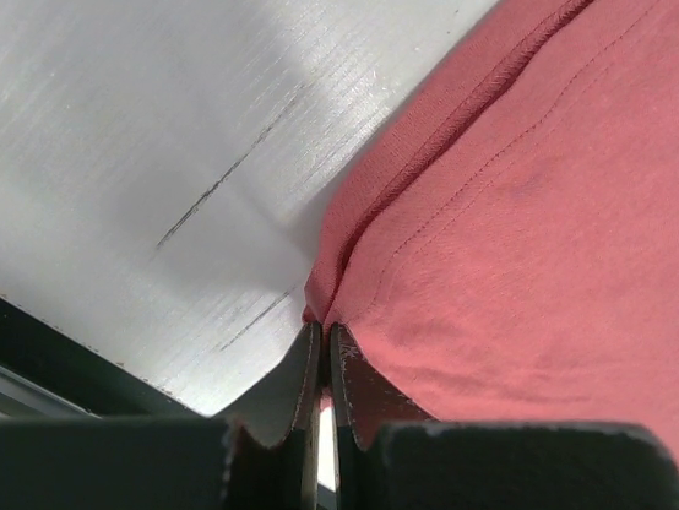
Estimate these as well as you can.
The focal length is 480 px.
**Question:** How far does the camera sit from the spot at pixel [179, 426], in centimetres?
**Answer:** 3.2

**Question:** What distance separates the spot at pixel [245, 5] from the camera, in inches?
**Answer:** 4.6

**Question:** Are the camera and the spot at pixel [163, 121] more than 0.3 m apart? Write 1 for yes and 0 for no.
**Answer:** 0

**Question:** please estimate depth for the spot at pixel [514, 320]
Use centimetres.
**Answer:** 17.6

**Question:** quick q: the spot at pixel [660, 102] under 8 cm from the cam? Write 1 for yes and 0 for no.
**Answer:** 0

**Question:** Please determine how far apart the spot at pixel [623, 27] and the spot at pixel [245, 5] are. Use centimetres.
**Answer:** 10.6

